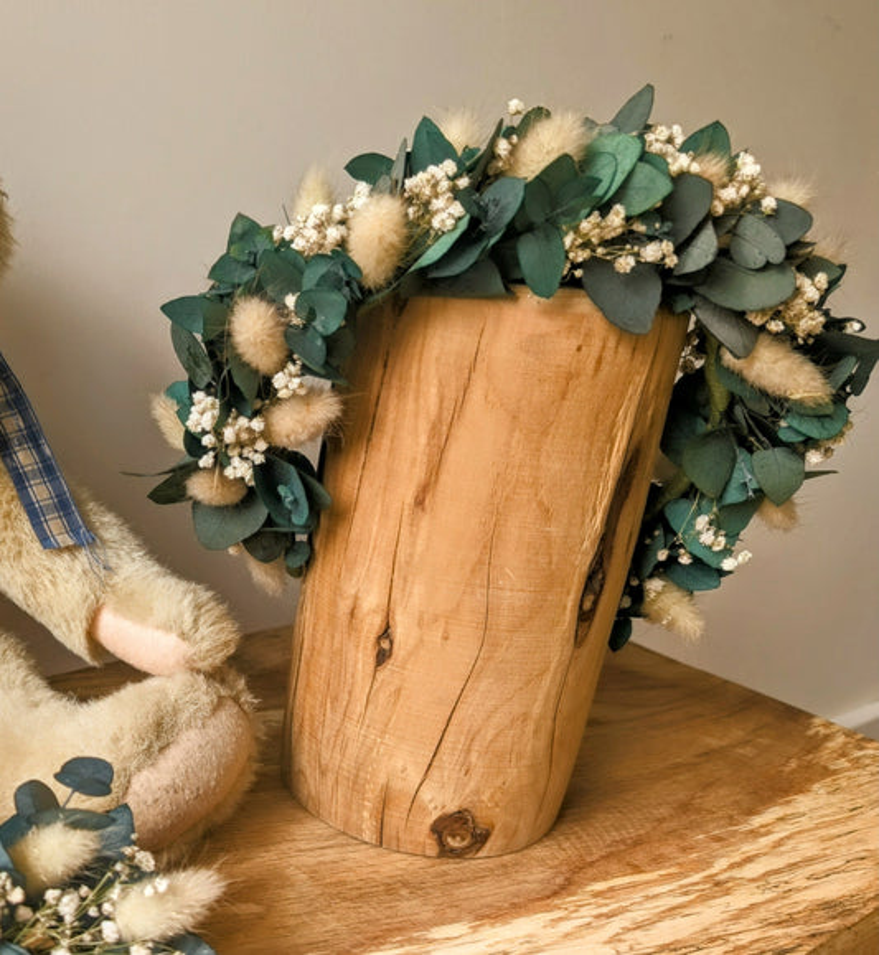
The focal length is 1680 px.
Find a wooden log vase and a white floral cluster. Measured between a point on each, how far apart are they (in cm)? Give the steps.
Wooden log vase: at (469, 568), depth ~ 59.6 cm
White floral cluster: at (607, 248), depth ~ 56.4 cm
Offset across the image ~ 11.9 cm
Depth offset = 59.6 - 56.4 = 3.2 cm
Straight-line distance = sqrt(offset across the image**2 + depth offset**2) = sqrt(11.9**2 + 3.2**2) = 12.3 cm
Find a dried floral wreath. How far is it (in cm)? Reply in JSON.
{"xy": [536, 239], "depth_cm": 55.7}
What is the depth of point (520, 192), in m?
0.551
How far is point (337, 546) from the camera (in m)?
0.620
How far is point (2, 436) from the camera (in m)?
0.620
